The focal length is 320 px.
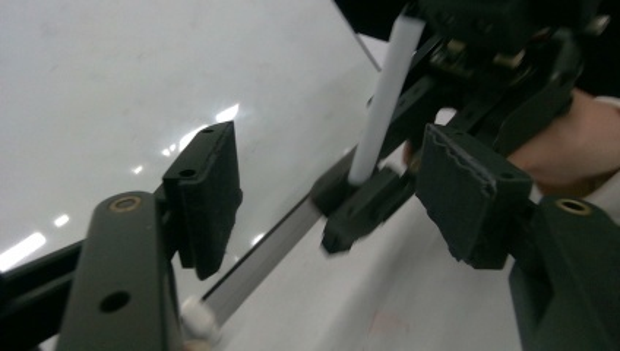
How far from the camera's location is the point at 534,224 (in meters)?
0.071

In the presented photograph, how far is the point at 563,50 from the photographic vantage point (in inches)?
5.57

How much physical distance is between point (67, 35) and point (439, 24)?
0.209 metres

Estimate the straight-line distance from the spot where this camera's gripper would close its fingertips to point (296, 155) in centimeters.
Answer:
14.7

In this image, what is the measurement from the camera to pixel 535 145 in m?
0.160

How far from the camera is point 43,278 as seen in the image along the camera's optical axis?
6.8 cm

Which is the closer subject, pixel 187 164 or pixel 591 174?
pixel 187 164

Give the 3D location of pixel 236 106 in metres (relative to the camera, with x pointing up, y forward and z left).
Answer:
(0.052, 0.237, 0.055)

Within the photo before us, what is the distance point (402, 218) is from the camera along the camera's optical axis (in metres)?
0.276

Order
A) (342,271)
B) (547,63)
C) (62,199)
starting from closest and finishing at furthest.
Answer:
(547,63) → (62,199) → (342,271)

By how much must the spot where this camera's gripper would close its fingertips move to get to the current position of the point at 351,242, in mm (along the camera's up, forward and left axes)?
(-35, 40, -15)

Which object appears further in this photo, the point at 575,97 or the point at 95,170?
the point at 95,170

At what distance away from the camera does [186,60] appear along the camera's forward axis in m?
0.225

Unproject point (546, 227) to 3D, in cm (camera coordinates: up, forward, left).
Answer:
(-1.1, 6.7, -5.0)

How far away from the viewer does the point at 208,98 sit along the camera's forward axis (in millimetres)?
226

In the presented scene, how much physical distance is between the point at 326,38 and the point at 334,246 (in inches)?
9.08

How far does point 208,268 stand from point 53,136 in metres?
0.146

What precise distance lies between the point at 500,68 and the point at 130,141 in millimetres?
205

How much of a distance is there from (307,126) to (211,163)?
187mm

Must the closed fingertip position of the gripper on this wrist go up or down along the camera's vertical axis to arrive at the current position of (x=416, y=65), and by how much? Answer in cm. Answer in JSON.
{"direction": "up", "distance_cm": 5.6}

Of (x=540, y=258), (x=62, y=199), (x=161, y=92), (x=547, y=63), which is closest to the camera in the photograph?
(x=540, y=258)

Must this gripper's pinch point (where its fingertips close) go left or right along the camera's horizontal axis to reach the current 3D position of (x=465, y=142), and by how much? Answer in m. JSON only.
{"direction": "right", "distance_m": 0.041}

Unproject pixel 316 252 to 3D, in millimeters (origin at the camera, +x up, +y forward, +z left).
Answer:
(-60, 251, -5)

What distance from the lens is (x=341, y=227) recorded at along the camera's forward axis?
0.142 m

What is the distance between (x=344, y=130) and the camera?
289mm

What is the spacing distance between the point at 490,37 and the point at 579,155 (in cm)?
8.2
